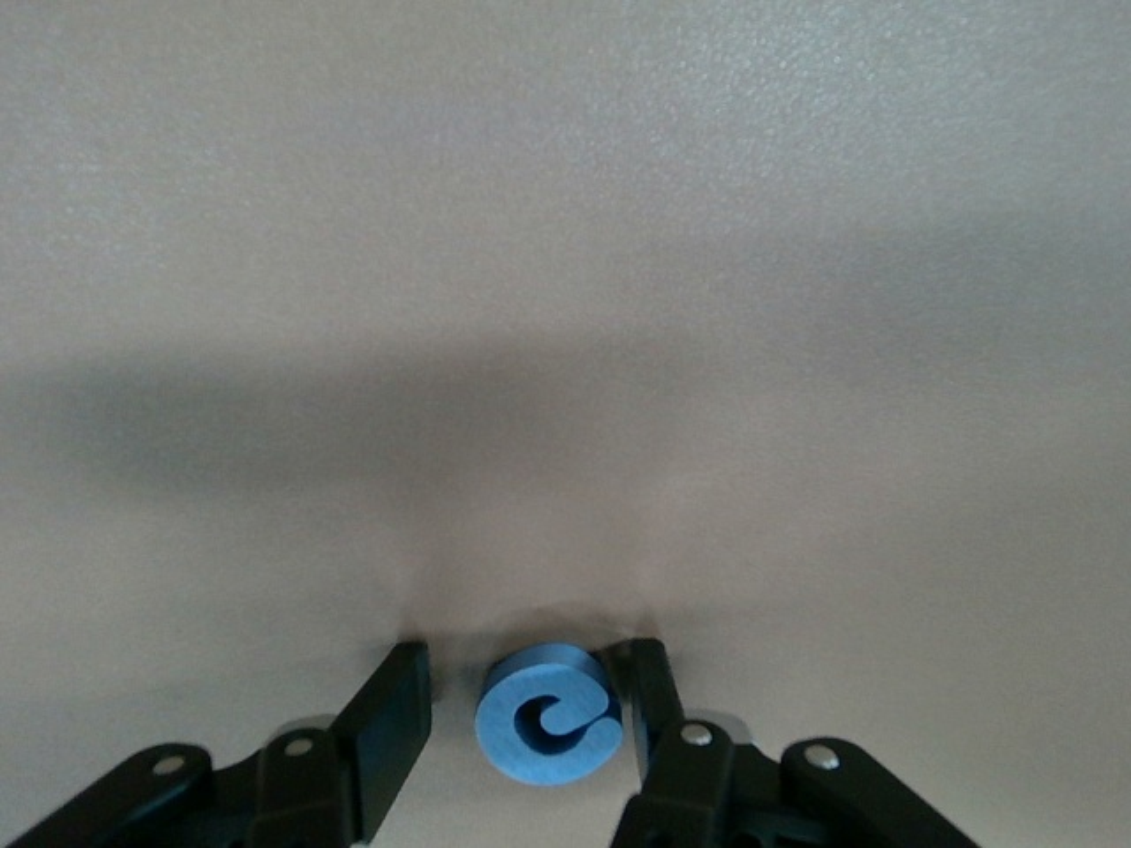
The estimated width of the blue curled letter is 3.1 cm.
